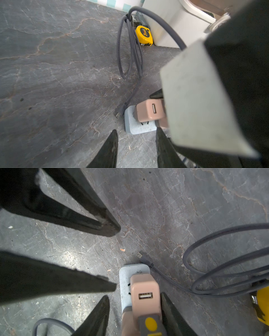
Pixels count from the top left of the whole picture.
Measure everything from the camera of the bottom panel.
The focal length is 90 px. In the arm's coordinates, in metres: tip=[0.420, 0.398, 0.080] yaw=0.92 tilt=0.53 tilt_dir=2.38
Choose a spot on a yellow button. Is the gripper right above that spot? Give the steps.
Yellow button: pixel (151, 324)
Spot straight below the gripper: (133, 303)
Offset right in the image: about 0.013 m
Offset up in the image: about -0.007 m
Image right, in the arm's axes = (cos(yaw), sin(yaw)) = (cos(0.92), sin(0.92)) = (0.606, 0.796)
Image up, in the arm's axes = (-sin(yaw), cos(yaw)) = (-0.796, 0.606)
Move = offset right * image right + offset up * image up = 0.013 * (0.606, 0.796) + (-0.007) * (-0.796, 0.606) = (0.013, 0.006) m
Goal = tip + move = (0.420, 0.398) + (0.013, 0.006) = (0.433, 0.404) m
Length of the move = sqrt(0.013^2 + 0.006^2) = 0.014 m
Lined up (within 0.02 m)? 0.014 < 0.02, so yes
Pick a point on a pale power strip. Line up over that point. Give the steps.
Pale power strip: pixel (126, 275)
Spot straight below the gripper: (133, 303)
Offset right in the image: about -0.007 m
Offset up in the image: about 0.020 m
Image right, in the arm's axes = (cos(yaw), sin(yaw)) = (cos(0.92), sin(0.92)) = (0.606, 0.796)
Image up, in the arm's axes = (-sin(yaw), cos(yaw)) = (-0.796, 0.606)
Move = offset right * image right + offset up * image up = -0.007 * (0.606, 0.796) + 0.020 * (-0.796, 0.606) = (-0.020, 0.007) m
Goal = tip + move = (0.420, 0.398) + (-0.020, 0.007) = (0.400, 0.405) m
Length of the move = sqrt((-0.020)^2 + 0.007^2) = 0.021 m
Lined up to begin with (within 0.02 m)? 0.021 >= 0.02, so no
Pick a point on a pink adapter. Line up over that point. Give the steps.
Pink adapter: pixel (144, 284)
Spot straight below the gripper: (133, 303)
Offset right in the image: about 0.008 m
Offset up in the image: about 0.020 m
Image right, in the arm's axes = (cos(yaw), sin(yaw)) = (cos(0.92), sin(0.92)) = (0.606, 0.796)
Image up, in the arm's axes = (-sin(yaw), cos(yaw)) = (-0.796, 0.606)
Move = offset right * image right + offset up * image up = 0.008 * (0.606, 0.796) + 0.020 * (-0.796, 0.606) = (-0.011, 0.018) m
Goal = tip + move = (0.420, 0.398) + (-0.011, 0.018) = (0.409, 0.416) m
Length of the move = sqrt((-0.011)^2 + 0.018^2) = 0.021 m
Lined up to begin with (within 0.02 m)? 0.021 >= 0.02, so no
